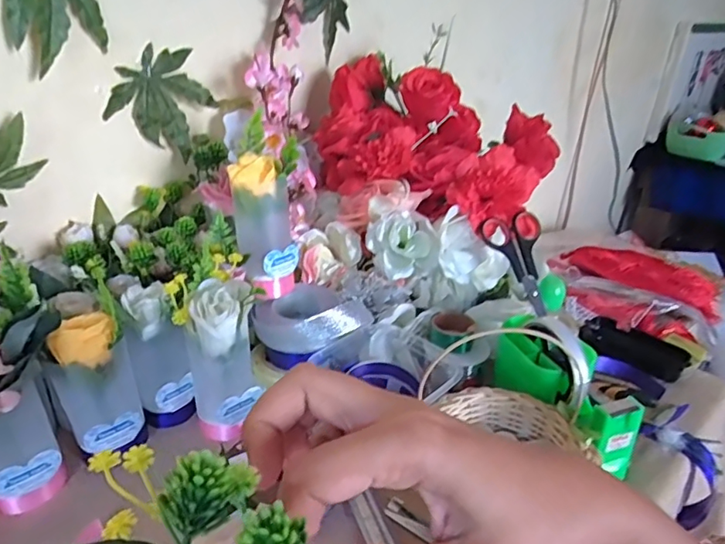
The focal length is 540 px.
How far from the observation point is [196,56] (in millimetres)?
556

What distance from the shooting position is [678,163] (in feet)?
4.826

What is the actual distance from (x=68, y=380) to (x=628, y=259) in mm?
1000

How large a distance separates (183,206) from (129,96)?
125 millimetres

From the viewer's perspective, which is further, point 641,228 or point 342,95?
point 641,228

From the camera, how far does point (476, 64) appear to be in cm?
91.3

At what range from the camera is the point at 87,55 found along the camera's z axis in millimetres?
482

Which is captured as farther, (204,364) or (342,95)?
(342,95)

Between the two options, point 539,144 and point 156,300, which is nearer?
point 156,300

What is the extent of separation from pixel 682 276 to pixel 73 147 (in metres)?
1.029

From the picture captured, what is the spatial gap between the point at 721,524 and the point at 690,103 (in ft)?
5.210

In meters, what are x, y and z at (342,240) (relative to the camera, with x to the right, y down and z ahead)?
(-0.022, -0.035, 0.594)

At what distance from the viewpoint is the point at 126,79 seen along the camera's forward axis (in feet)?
1.685

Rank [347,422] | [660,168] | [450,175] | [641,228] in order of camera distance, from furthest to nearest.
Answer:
[641,228] → [660,168] → [450,175] → [347,422]

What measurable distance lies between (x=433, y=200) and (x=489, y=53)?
0.468 m

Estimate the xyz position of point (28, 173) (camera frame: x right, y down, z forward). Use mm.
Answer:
(-296, -88, 478)

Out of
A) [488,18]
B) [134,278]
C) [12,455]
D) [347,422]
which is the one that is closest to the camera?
[347,422]

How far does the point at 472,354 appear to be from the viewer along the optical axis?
532 millimetres

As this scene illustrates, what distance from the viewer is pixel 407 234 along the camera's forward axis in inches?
22.54

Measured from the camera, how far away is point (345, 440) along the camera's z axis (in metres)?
0.180

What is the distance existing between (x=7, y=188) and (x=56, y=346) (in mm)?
167

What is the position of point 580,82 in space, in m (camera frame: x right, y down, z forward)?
(0.510, -0.445, 1.261)

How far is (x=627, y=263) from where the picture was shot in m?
1.058
